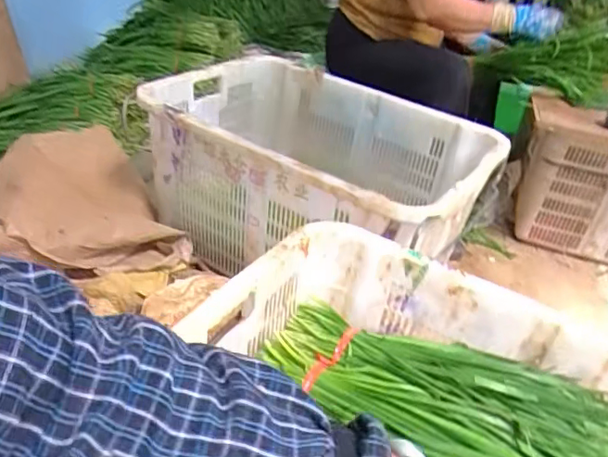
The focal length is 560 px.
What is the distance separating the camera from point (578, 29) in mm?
1363

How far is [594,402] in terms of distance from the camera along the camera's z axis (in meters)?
0.682

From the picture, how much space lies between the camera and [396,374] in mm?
670

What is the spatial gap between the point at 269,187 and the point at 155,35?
0.787 metres

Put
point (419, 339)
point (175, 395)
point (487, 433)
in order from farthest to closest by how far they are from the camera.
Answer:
point (419, 339)
point (487, 433)
point (175, 395)

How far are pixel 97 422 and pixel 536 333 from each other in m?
0.578

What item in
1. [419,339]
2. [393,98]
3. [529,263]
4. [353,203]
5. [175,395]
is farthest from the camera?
[529,263]

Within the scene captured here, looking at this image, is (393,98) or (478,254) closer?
(393,98)

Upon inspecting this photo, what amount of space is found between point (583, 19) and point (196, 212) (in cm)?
109.8

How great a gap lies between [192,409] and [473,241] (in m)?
1.188

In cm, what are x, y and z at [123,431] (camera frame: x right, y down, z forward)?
(-8.8, 9.9, 26.9)

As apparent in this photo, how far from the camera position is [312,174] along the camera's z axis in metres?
0.855

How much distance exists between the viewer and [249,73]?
1.125 m

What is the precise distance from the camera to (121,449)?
0.893 ft

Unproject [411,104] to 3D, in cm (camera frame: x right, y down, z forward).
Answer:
(21.8, -25.3, 114.0)

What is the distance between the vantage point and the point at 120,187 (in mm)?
1181

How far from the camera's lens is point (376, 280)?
759 mm

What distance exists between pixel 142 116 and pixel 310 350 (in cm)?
91.0

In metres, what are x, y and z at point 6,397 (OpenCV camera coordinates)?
(-0.121, 0.069, 0.224)

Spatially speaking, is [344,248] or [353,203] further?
[353,203]

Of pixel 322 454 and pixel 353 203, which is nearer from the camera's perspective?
pixel 322 454

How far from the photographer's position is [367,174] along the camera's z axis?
1.271 metres

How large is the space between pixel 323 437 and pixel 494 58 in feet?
3.868
